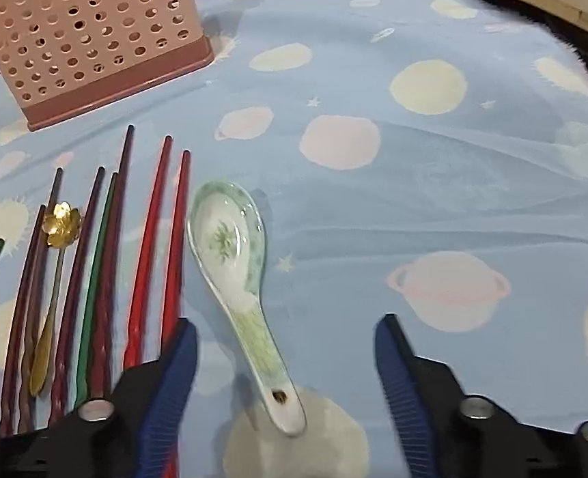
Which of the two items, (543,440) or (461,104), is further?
(461,104)

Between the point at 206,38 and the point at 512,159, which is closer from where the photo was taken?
the point at 512,159

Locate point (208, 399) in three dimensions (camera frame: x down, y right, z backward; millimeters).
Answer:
(64, -34, -158)

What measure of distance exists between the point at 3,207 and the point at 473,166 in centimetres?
31.7

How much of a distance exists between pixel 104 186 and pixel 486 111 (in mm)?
246

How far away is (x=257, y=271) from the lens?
19.1 centimetres

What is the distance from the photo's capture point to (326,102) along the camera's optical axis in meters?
0.265

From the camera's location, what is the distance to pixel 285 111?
0.266 meters

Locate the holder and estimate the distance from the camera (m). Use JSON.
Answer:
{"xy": [94, 16], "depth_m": 0.271}

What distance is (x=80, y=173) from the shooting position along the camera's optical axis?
266 millimetres

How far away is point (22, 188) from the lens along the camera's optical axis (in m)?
0.269

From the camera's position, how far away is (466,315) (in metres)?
0.163

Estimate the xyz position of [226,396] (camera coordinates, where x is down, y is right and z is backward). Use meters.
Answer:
(0.062, -0.026, -0.158)

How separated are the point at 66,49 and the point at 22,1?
5.9 cm

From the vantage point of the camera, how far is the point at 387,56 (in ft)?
0.943

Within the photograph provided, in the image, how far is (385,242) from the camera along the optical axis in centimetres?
19.2

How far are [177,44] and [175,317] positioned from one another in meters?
0.239

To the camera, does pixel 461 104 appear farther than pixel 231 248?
Yes
